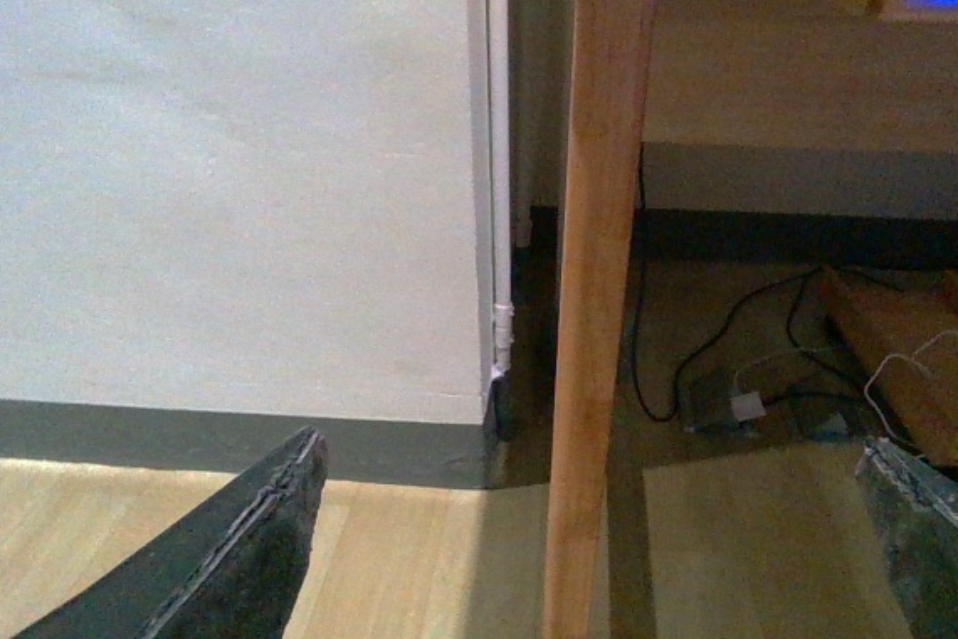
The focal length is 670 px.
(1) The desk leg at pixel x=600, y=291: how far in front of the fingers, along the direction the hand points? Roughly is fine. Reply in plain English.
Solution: Along the gripper's pointing direction, the desk leg at pixel x=600, y=291 lies ahead of the fingertips by 28 centimetres.
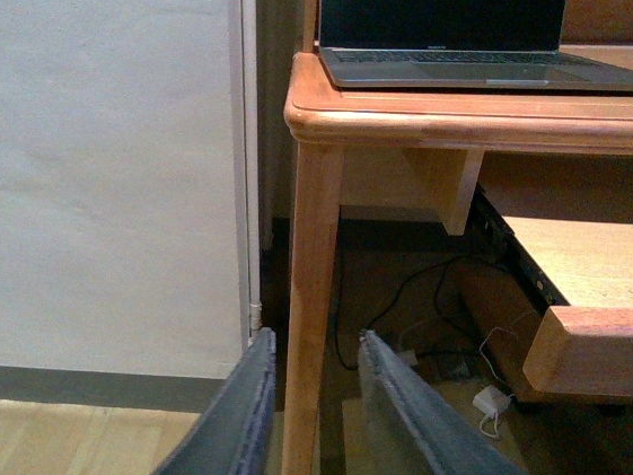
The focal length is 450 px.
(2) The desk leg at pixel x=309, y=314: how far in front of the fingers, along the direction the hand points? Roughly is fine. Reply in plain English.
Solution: Along the gripper's pointing direction, the desk leg at pixel x=309, y=314 lies ahead of the fingertips by 28 centimetres.
